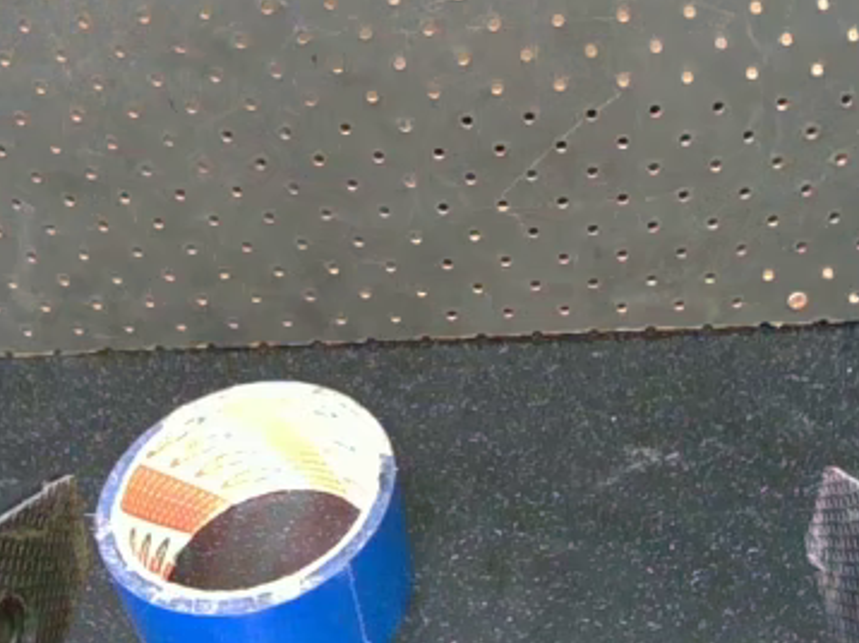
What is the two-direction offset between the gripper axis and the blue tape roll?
0.039 m left; 0.127 m down.
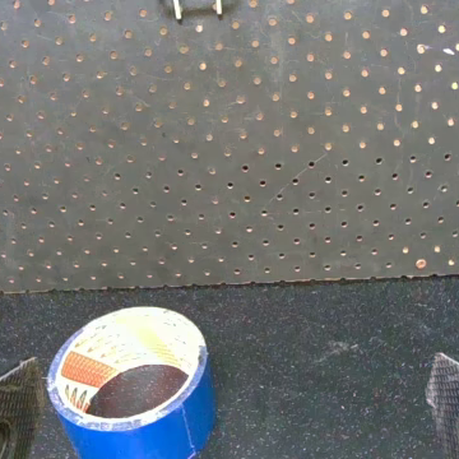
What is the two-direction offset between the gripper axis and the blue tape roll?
0.040 m left; 0.126 m down.
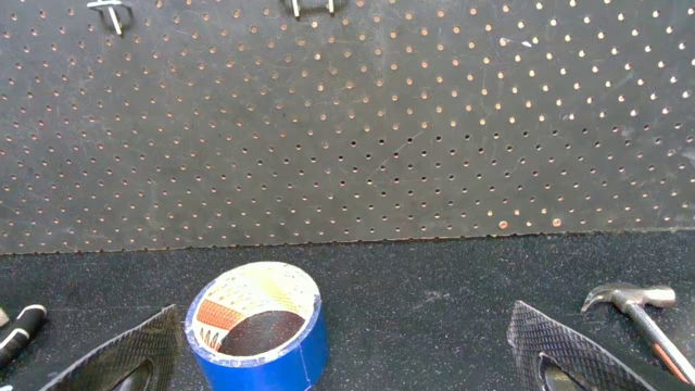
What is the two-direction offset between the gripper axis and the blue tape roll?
0.040 m left; 0.126 m down.
